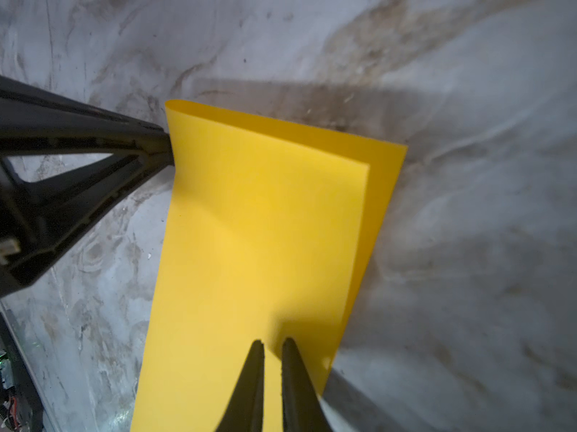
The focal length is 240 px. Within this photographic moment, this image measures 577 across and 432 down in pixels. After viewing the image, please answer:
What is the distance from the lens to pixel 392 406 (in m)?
0.080

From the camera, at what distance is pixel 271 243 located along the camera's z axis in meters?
0.092

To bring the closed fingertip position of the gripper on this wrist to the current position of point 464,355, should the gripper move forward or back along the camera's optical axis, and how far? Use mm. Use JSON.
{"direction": "back", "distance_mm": 25}

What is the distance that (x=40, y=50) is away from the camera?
19.4cm

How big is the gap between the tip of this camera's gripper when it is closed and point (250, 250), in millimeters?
38

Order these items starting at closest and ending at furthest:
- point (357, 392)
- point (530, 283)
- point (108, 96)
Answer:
1. point (530, 283)
2. point (357, 392)
3. point (108, 96)

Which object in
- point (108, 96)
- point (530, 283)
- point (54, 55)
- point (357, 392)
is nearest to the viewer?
point (530, 283)

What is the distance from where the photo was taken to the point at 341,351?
3.42 inches

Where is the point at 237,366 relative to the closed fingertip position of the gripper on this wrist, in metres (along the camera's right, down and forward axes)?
(-0.017, 0.015, 0.016)

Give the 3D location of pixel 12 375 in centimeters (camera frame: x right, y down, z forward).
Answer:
(-36.9, 19.9, 30.2)

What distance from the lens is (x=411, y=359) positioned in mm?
76

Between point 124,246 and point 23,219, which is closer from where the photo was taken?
point 23,219

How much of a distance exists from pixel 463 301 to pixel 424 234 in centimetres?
1.9

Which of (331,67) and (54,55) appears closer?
(331,67)

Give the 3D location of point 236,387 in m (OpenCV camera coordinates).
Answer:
(-0.015, 0.046, 0.069)

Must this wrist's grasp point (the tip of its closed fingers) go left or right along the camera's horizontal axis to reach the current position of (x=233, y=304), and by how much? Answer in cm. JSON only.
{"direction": "left", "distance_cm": 1.8}

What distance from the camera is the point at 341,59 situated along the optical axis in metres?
0.078

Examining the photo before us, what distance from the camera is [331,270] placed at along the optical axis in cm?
8.2

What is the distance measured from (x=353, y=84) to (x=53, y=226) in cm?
12.4

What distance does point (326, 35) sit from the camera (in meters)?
0.079

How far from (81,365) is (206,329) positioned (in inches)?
7.40

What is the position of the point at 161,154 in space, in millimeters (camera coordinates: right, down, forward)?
(-61, -28, 113)

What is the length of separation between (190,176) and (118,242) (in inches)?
3.54

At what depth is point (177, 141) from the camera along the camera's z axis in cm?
11.0

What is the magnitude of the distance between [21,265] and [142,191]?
6.4cm

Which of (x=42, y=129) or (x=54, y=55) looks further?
(x=54, y=55)
